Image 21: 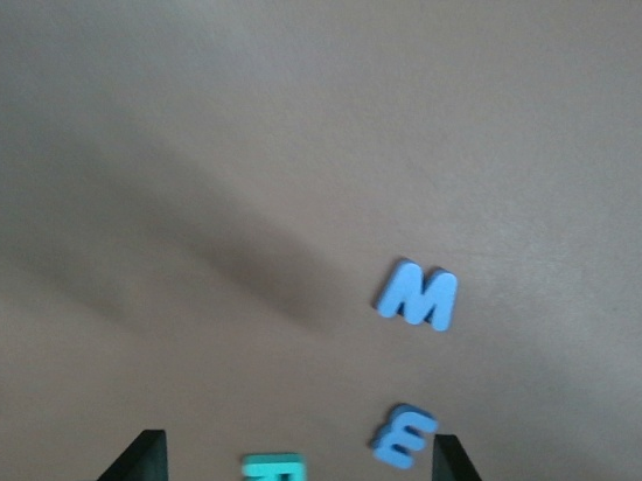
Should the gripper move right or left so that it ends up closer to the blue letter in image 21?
Right
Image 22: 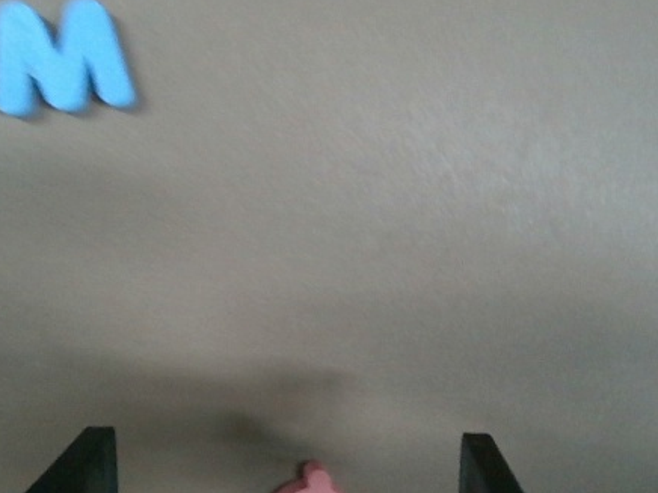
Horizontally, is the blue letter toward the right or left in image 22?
Left
